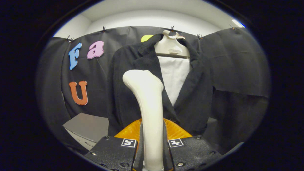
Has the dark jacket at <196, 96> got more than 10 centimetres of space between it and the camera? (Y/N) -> Y.
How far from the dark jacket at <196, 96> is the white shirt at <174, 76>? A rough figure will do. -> It's about 11 centimetres.
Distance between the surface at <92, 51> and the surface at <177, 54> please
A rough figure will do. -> Around 81 centimetres, point to point.
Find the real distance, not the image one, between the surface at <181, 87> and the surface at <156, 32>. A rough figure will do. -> Straight line: 79 centimetres.
